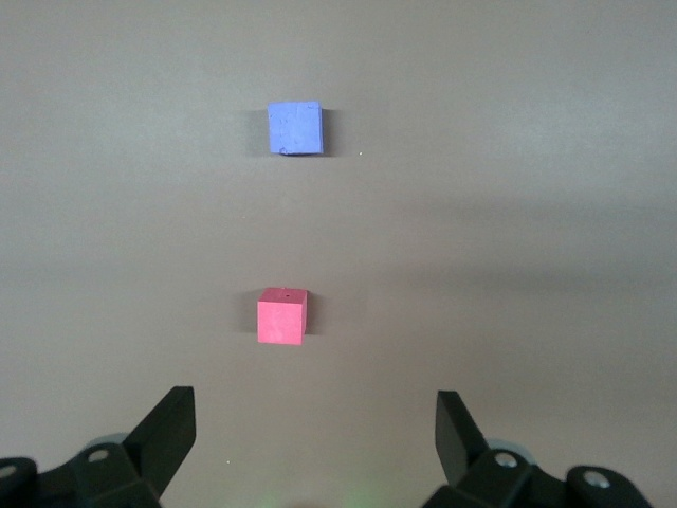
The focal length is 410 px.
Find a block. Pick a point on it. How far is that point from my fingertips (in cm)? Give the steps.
Where the fingertips would meet: pixel (316, 413), depth ≈ 16.4 cm
Block: pixel (294, 122), depth ≈ 49.0 cm
Forward = object depth − fingertip depth = 49.0 − 16.4 = 32.6 cm
Right of the fingertips ≈ -4.6 cm
Down from the fingertips ≈ -22.5 cm
Distance = √(forward² + right² + down²) = √(32.6² + (-4.6)² + (-22.5)²) = 39.9 cm
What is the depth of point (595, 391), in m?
0.624
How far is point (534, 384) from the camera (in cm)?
62.5
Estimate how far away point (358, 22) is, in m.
0.516
